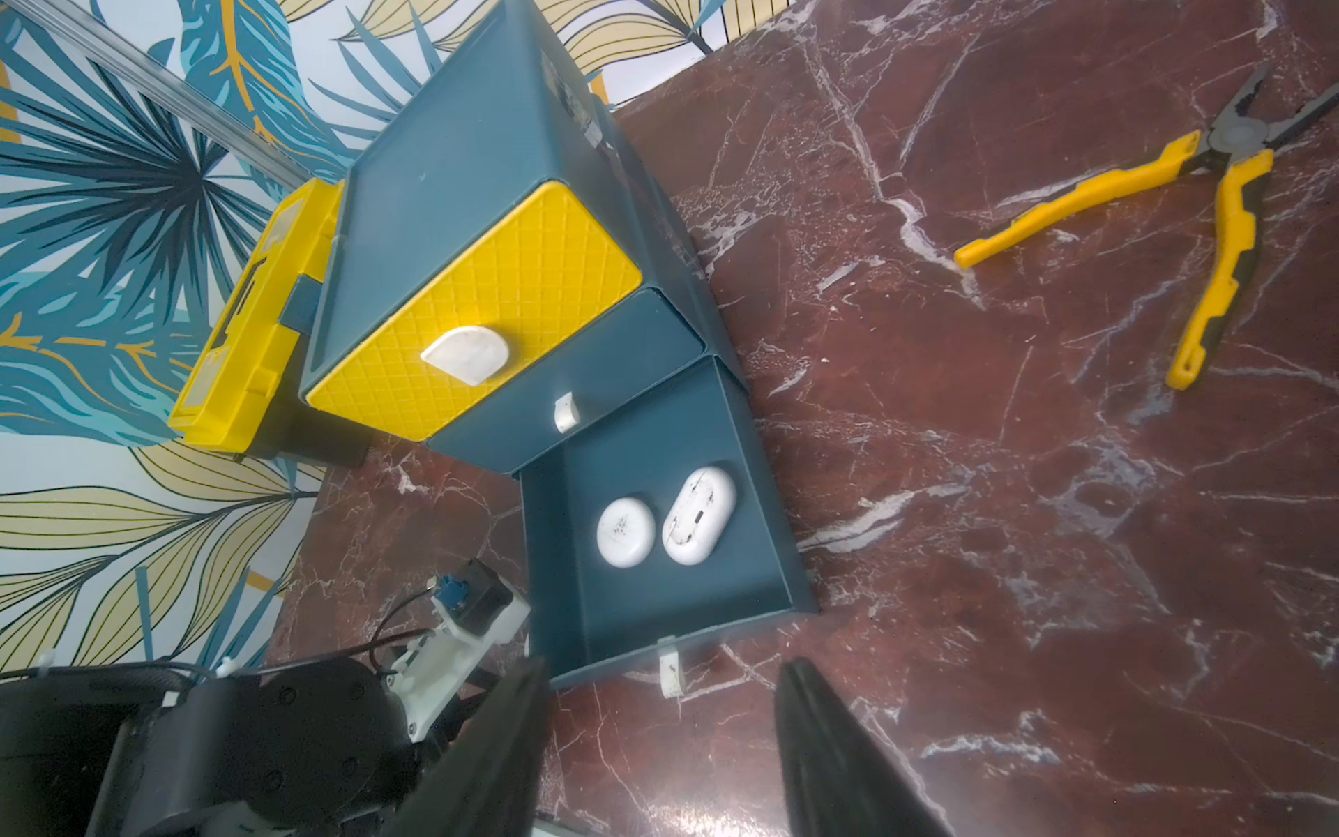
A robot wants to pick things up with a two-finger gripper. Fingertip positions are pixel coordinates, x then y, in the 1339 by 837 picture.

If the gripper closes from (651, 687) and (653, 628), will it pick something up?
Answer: Yes

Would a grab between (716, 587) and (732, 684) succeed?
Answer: No

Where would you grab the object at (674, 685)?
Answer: [[637, 639], [644, 684]]

